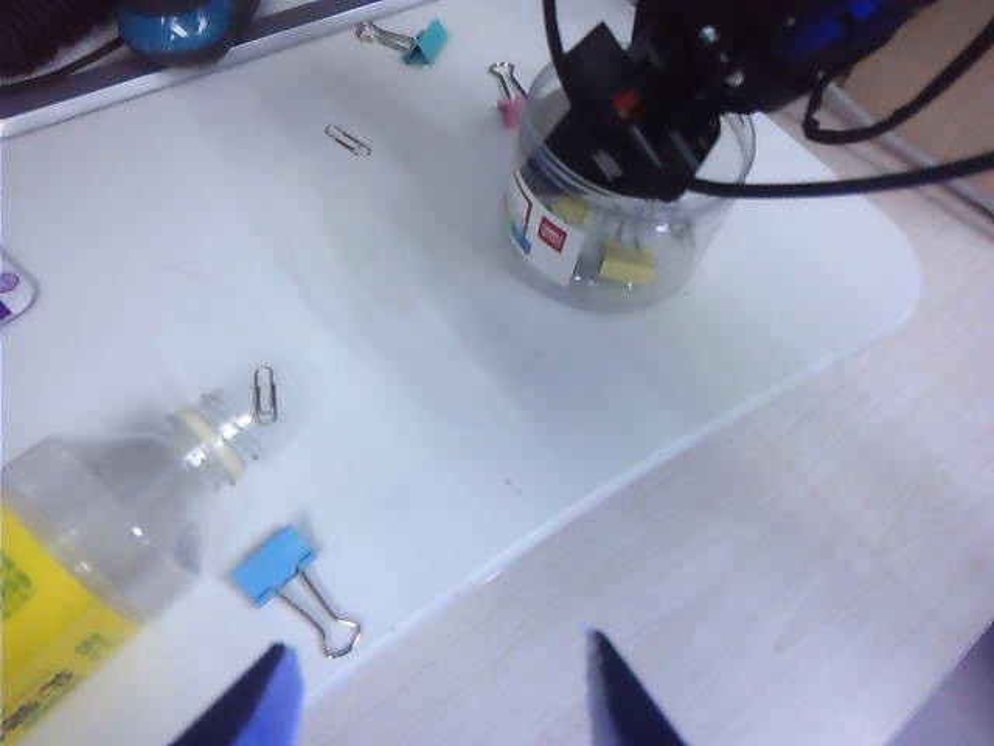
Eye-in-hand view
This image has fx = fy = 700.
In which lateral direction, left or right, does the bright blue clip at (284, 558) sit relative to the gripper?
left
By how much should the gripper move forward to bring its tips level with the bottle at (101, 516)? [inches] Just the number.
3.8
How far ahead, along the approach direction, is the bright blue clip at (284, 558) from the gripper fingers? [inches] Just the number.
4.8
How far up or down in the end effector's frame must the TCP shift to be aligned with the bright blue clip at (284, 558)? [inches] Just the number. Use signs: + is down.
3.9
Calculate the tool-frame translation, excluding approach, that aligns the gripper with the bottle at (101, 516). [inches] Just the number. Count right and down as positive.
-4.4, 2.3
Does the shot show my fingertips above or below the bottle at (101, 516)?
below
